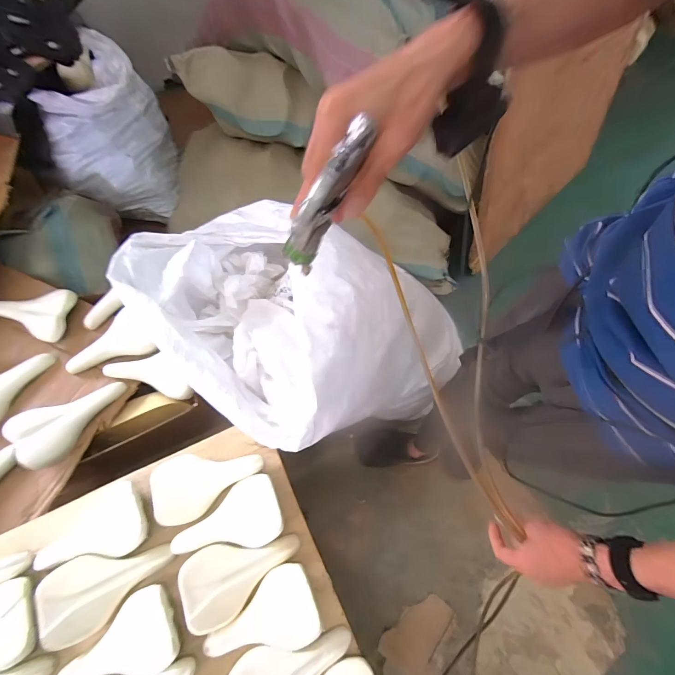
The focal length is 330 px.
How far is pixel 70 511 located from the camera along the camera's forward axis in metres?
0.681

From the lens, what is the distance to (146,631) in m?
0.591

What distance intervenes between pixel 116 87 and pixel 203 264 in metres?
0.856

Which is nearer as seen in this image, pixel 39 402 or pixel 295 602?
pixel 295 602

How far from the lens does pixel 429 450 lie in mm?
1123

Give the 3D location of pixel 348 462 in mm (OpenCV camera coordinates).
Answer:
(37, 456, 1191)

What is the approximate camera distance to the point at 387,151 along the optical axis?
0.255 metres

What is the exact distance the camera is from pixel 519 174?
4.642 feet

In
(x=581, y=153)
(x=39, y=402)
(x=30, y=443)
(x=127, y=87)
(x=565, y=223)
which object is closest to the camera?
(x=30, y=443)

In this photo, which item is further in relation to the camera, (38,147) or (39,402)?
(38,147)

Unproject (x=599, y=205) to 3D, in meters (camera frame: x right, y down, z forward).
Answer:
(1.514, -0.760, 1.925)

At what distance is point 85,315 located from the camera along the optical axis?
3.230 feet

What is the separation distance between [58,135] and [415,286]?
4.405 ft

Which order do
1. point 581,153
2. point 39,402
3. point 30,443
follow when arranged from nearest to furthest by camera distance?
point 30,443
point 39,402
point 581,153

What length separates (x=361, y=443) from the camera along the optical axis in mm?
1224

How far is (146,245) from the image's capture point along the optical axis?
2.714 ft

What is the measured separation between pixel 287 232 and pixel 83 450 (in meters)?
0.776

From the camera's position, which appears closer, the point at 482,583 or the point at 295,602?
the point at 295,602

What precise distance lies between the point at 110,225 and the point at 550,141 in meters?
1.790

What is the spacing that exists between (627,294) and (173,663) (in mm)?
881

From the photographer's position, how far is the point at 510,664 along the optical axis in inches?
38.98

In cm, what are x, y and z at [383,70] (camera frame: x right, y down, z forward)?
(3.3, -19.2, 23.9)

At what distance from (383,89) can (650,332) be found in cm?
32.1
